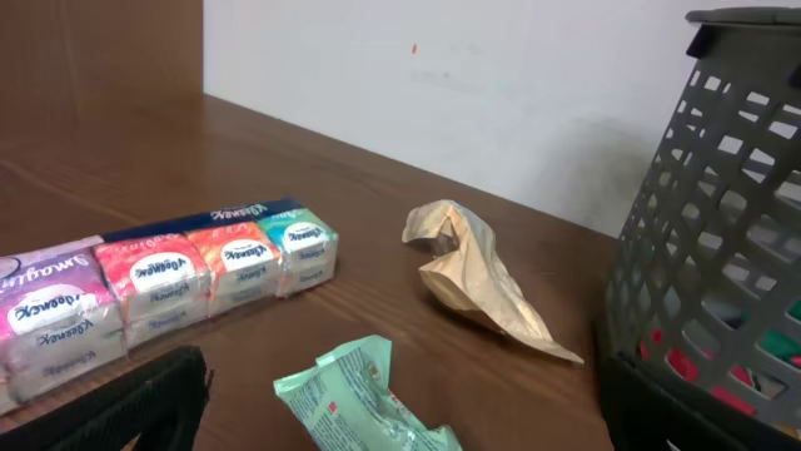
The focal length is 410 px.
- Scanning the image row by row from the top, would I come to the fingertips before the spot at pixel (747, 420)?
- Yes.
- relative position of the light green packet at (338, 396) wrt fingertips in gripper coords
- Travel 0.037 meters left, 0.120 meters down and 0.097 meters forward.
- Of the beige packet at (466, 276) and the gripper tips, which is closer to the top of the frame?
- The beige packet at (466, 276) is closer to the top edge than the gripper tips.
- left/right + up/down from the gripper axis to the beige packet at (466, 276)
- The sideways and vertical offset from the gripper's axis to the beige packet at (466, 276) is 0.053 meters right and 0.117 meters down.
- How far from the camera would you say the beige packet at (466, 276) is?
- It's roughly 0.344 meters from the lens.
